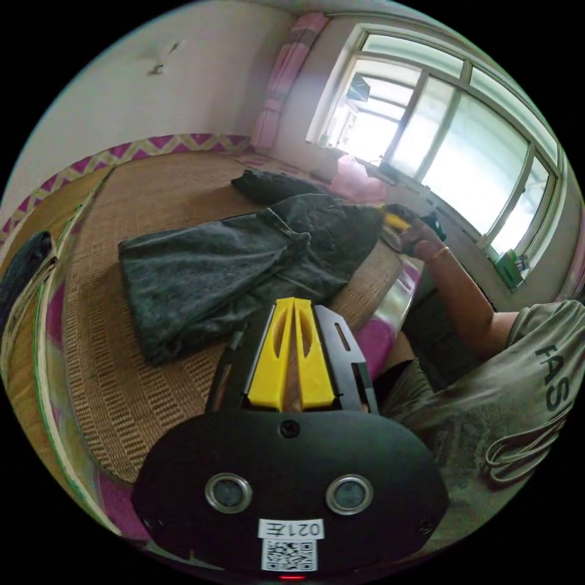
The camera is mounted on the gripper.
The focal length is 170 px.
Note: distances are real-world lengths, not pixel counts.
distance the spot at pixel (179, 246) to the spot at pixel (415, 166): 170 cm.
the spot at pixel (325, 255) distance from viewpoint: 44 cm.
the spot at pixel (352, 286) to the spot at pixel (173, 217) dist: 55 cm.
the spot at pixel (352, 286) distance to camera: 43 cm.
the spot at pixel (415, 166) camera depth: 96 cm.
d_depth(the spot at pixel (173, 217), the spot at pixel (161, 415)): 26 cm.
